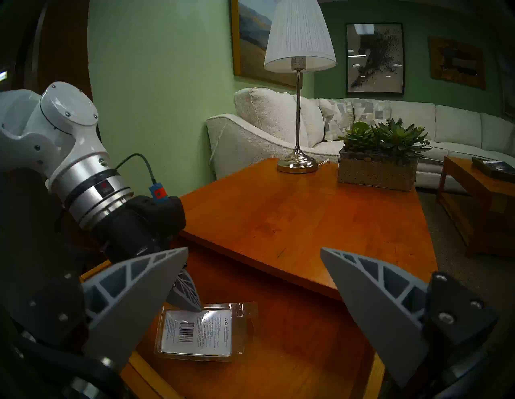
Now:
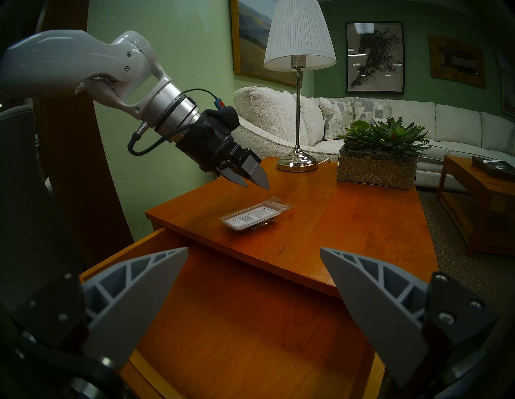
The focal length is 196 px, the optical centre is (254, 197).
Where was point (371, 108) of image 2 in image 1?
[371, 109]
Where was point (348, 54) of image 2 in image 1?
[348, 55]
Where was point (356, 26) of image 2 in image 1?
[357, 27]
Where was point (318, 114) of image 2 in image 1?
[318, 115]
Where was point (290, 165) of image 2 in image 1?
[291, 166]
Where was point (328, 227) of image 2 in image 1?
[328, 229]
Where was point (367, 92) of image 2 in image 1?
[368, 93]
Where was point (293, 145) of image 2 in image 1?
[293, 146]
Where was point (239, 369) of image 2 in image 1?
[239, 371]
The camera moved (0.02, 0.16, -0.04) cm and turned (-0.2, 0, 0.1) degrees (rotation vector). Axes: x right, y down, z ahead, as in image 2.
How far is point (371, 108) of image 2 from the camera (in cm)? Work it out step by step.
Match in image 1: (371, 109)
Lens distortion: too large to triangulate
Depth ~ 216.0 cm
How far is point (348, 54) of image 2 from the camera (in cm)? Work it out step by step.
Match in image 1: (348, 55)
Lens distortion: too large to triangulate
Depth ~ 239.0 cm
